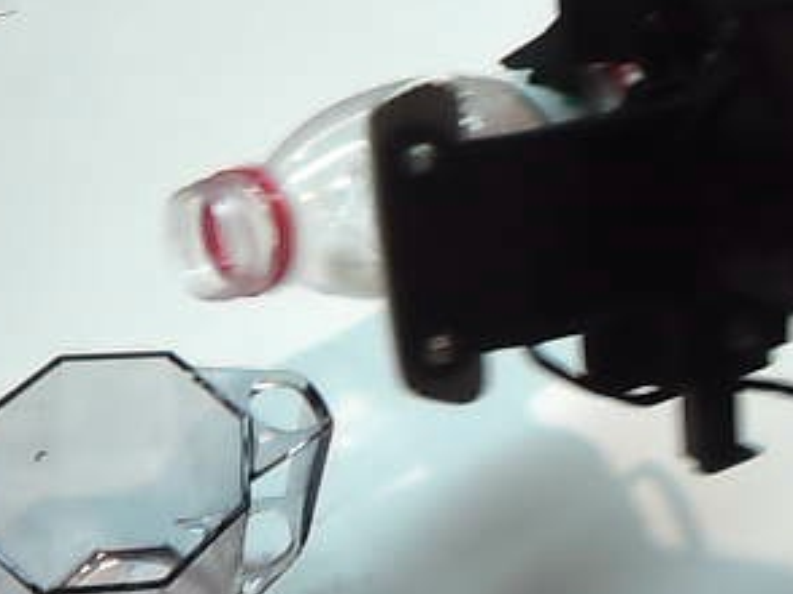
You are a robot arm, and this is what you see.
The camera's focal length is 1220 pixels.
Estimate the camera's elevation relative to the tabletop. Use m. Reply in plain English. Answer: The camera is at 0.41 meters.
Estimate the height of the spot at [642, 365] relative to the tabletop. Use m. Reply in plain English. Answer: Its height is 0.15 meters.
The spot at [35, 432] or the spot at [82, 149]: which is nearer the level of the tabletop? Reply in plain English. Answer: It's the spot at [82, 149].
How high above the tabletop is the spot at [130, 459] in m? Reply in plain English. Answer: It's 0.05 meters up.
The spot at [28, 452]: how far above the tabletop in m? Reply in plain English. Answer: Its height is 0.07 meters.
